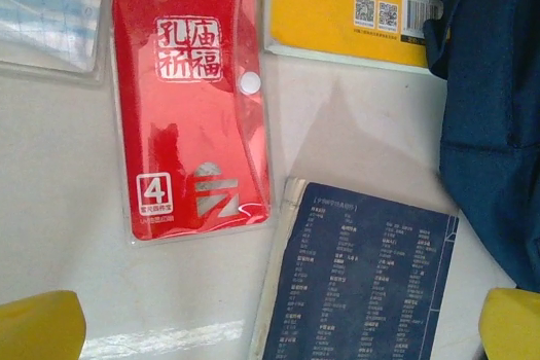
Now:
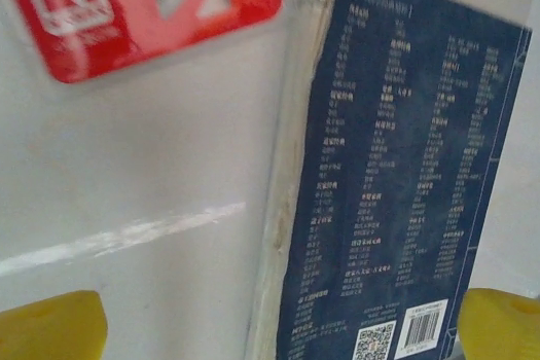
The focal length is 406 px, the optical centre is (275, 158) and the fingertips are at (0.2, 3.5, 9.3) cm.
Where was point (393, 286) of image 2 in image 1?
out of view
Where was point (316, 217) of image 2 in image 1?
[284, 337]
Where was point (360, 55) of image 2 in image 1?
[319, 234]
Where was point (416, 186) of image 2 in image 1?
[363, 324]
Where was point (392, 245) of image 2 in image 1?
out of view
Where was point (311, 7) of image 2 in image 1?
[288, 206]
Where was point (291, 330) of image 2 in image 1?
out of view
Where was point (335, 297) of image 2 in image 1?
out of view
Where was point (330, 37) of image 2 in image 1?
[297, 224]
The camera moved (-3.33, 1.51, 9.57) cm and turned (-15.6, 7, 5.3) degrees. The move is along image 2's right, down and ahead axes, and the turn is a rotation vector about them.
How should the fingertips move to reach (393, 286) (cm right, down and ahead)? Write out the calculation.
In image 1: out of view, so can't triangulate
Estimated depth ≈ 18.7 cm
Right of the camera = (x - centre x) · depth / focal length = (393 - 275) · 18.7 / 406 = 5.4 cm
Down from the camera = (y - centre y) · depth / focal length = (286 - 158) · 18.7 / 406 = 5.9 cm
Offset = (right, down, depth) - fingertips = (5.4, 5.9, 18.7) - (0.2, 3.5, 9.3) = (5.2, 2.4, 9.4) cm
Is that point where the fingertips would close? no
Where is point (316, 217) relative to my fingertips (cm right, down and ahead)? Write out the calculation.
In image 1: (284, 337)
Lens distortion: small
Without the rotation = (284, 337) rotated by (15.6, -7, -5.3) degrees = (246, 218)
Disparity in x = 246 - 316 = -70 px
Pixels from centre = 246 - 275 = -29 px
Depth = (focal length · move right - pixels from centre · move ahead) / disparity = (406 · (-3.33) - (-29) · 9.57) / (-70) = (-1351.98 - (-277.53)) / (-70) = -1074.45 / (-70) = 15.3 cm
Right of the camera = (x - centre x) · depth / focal length = (316 - 275) · 15.3 / 406 = 1.5 cm
Down from the camera = (y - centre y) · depth / focal length = (217 - 158) · 15.3 / 406 = 2.2 cm
Offset = (right, down, depth) - fingertips = (1.5, 2.2, 15.3) - (0.2, 3.5, 9.3) = (1.3, -1.3, 6.0) cm
Is that point where the fingertips would close? no
